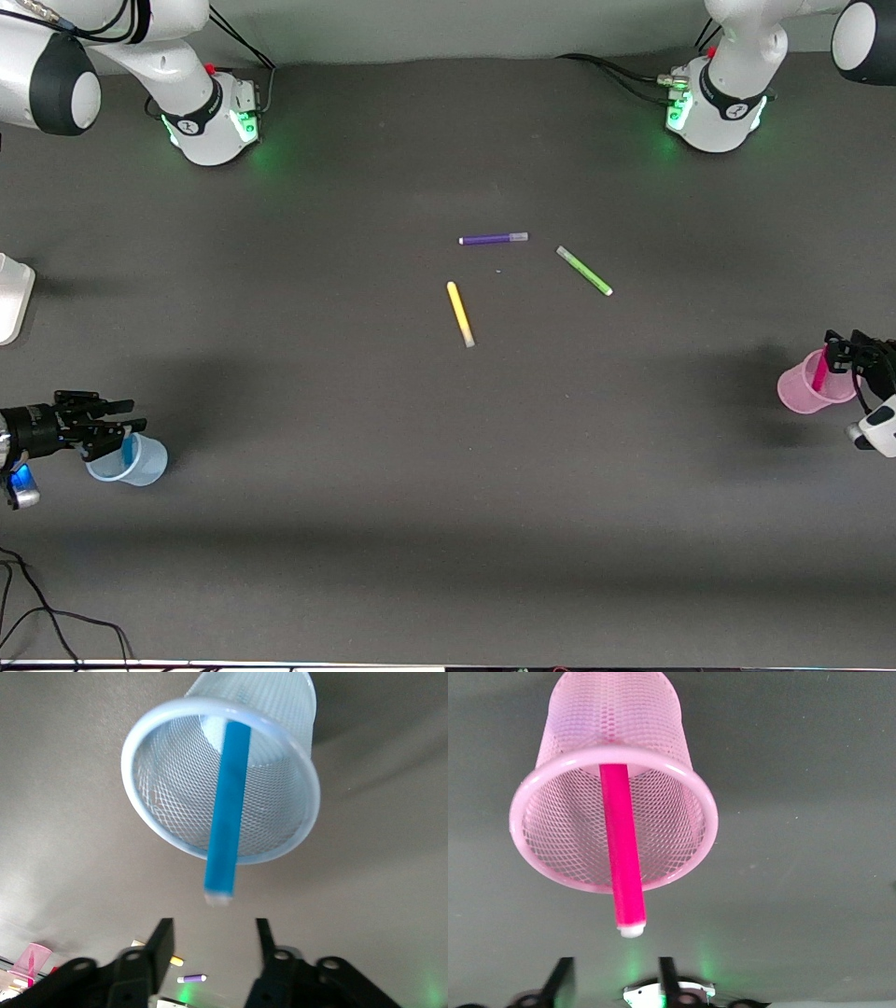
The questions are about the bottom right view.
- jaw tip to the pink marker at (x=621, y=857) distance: 6.9 cm.
